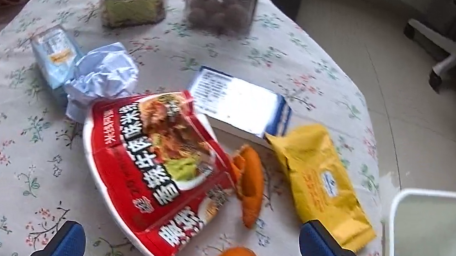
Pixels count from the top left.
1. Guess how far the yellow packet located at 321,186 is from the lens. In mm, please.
about 210 mm
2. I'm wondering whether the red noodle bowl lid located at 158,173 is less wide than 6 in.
yes
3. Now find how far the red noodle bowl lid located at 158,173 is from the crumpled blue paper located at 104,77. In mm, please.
about 86 mm
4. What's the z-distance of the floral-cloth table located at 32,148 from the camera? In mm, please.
about 237 mm
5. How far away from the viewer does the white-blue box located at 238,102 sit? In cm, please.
about 24.0 cm
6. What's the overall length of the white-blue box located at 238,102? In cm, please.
about 10.7 cm
